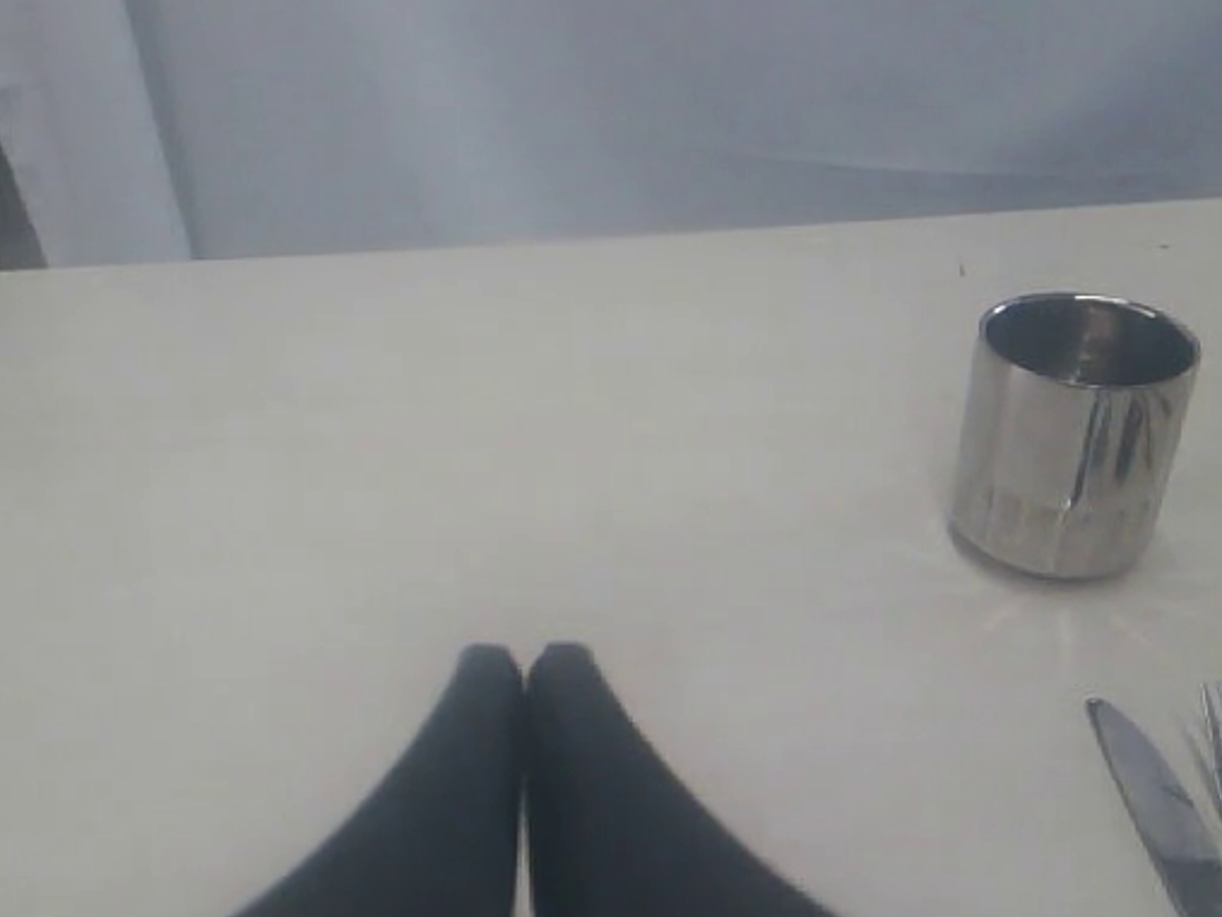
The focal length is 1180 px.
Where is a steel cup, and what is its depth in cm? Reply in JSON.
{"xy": [1071, 432], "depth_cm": 37.5}
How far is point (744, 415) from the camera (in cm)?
51.6
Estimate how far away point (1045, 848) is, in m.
0.320
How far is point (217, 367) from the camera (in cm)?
58.5
